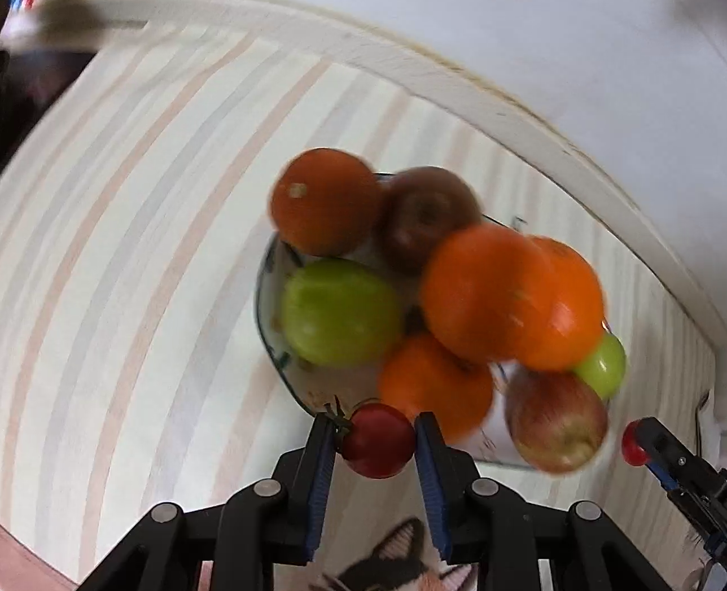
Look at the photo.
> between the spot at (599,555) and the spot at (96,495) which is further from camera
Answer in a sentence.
Seen from the camera, of the spot at (599,555) and the spot at (96,495) the further one is the spot at (96,495).
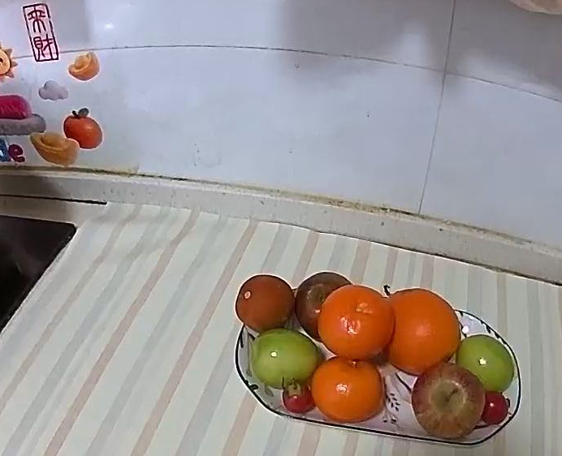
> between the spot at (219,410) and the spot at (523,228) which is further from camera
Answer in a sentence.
Seen from the camera, of the spot at (219,410) and the spot at (523,228) the further one is the spot at (523,228).
